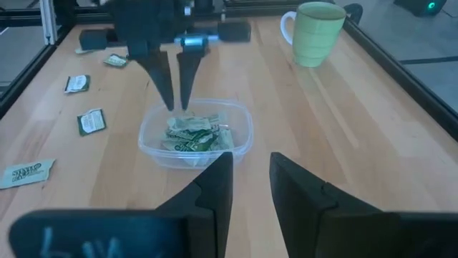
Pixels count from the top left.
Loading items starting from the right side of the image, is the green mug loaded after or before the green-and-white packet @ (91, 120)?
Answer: before
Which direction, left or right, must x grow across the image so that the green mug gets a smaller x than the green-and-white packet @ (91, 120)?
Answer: left
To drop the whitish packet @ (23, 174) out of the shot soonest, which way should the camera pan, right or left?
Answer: right
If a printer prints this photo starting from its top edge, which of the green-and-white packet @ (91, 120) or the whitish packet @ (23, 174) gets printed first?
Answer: the green-and-white packet
